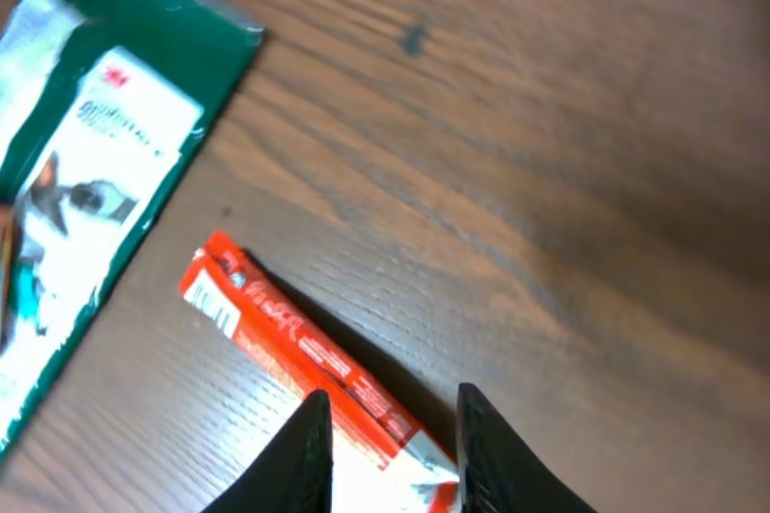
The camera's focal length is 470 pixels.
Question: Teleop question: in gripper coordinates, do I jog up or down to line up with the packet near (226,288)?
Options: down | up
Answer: down

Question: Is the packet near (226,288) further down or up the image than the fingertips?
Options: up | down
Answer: up

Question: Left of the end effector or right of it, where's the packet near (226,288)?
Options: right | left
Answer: left

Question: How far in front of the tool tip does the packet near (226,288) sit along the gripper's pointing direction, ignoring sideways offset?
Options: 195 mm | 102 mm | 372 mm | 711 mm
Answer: 102 mm

